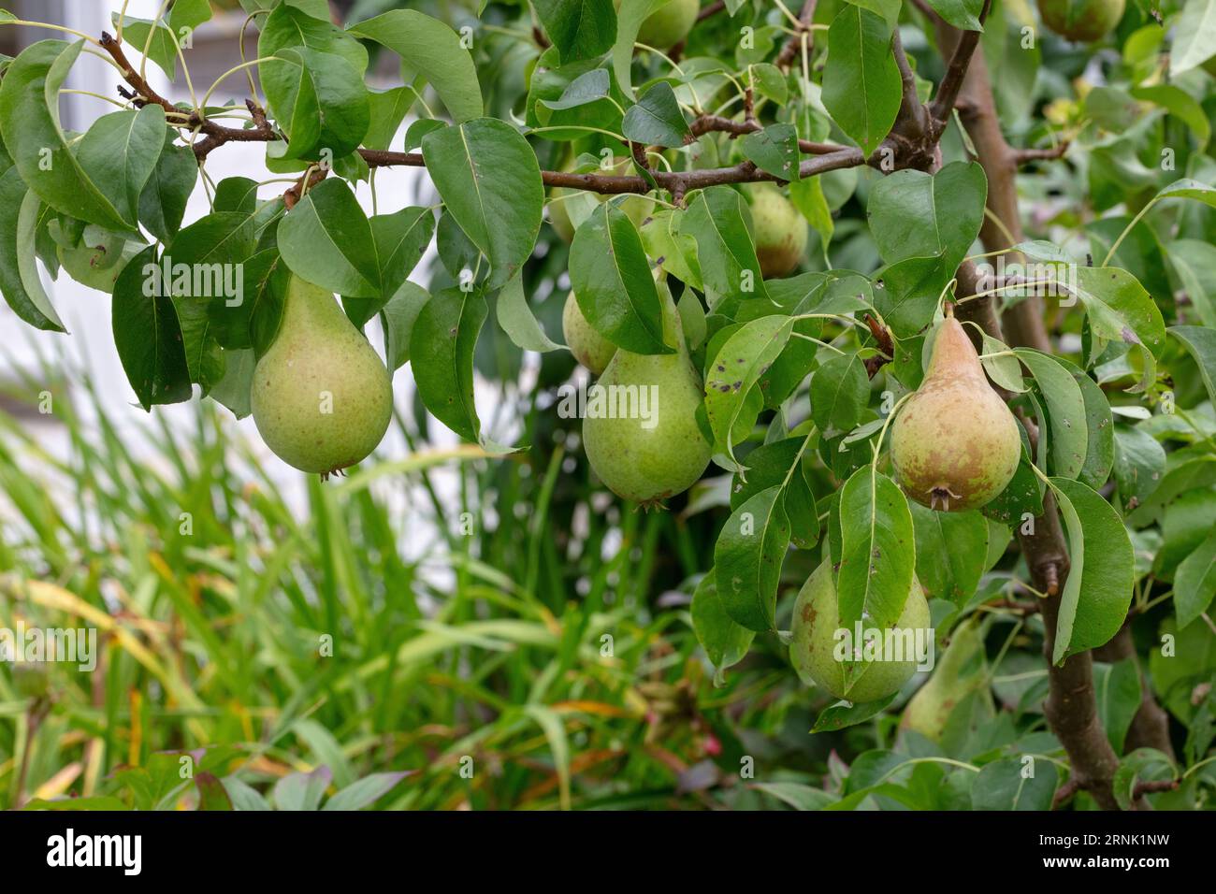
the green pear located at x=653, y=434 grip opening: 2.1 inches
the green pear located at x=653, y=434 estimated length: 4.0 inches
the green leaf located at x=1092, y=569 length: 2.8 inches
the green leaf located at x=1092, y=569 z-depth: 30.0 inches
